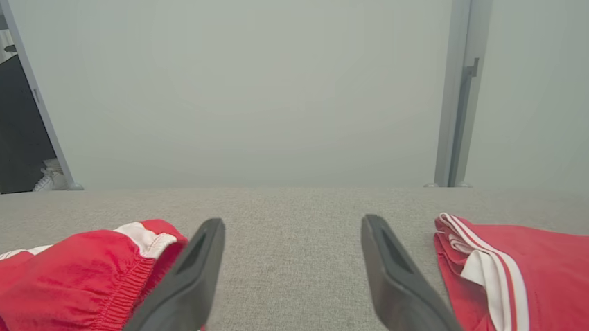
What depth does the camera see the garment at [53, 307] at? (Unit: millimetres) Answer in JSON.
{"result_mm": 194}

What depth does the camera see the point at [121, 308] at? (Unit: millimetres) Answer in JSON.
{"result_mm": 203}

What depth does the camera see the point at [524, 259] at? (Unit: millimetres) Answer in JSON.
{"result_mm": 260}

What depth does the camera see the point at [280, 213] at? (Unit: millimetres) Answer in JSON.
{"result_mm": 417}

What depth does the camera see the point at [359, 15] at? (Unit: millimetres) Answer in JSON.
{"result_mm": 659}

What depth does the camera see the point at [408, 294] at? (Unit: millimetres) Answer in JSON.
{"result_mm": 74}

